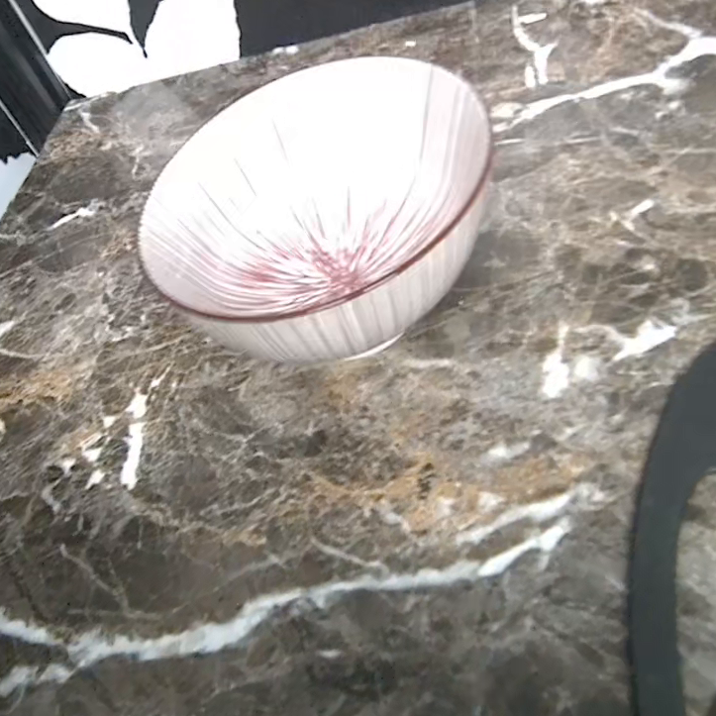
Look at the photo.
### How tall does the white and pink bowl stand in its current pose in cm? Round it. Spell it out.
Six centimetres

